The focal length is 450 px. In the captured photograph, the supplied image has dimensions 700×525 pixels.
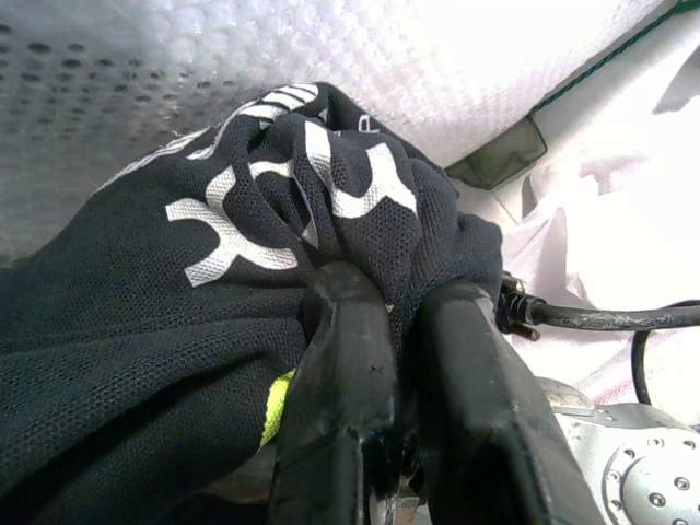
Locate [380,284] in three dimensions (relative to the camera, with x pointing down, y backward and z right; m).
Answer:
(0.005, -0.085, 0.005)

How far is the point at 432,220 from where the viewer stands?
0.09 meters

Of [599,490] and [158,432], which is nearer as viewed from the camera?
[158,432]

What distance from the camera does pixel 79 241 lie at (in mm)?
97

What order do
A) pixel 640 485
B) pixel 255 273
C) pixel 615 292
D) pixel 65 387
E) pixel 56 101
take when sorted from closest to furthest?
pixel 65 387
pixel 255 273
pixel 56 101
pixel 640 485
pixel 615 292

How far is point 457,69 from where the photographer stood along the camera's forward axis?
8.37 inches

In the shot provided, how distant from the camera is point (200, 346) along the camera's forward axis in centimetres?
8.0

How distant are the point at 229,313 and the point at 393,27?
125 mm

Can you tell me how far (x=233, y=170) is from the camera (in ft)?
0.34

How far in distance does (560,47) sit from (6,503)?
0.966 ft

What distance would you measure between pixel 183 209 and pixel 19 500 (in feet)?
0.20

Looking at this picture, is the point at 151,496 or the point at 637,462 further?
the point at 637,462

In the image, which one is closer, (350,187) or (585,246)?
(350,187)

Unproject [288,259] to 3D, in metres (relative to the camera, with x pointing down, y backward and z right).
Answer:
(0.000, -0.100, -0.015)

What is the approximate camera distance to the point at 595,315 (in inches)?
5.75

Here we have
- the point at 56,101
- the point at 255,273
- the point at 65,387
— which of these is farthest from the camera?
the point at 56,101

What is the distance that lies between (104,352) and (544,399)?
0.07m

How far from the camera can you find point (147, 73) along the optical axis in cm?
13.3

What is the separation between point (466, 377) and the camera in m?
0.06

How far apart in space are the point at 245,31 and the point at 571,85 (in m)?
0.40

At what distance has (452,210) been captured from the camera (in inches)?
3.78

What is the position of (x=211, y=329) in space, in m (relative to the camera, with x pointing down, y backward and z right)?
(0.013, -0.084, -0.027)

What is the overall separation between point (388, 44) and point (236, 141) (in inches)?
3.62
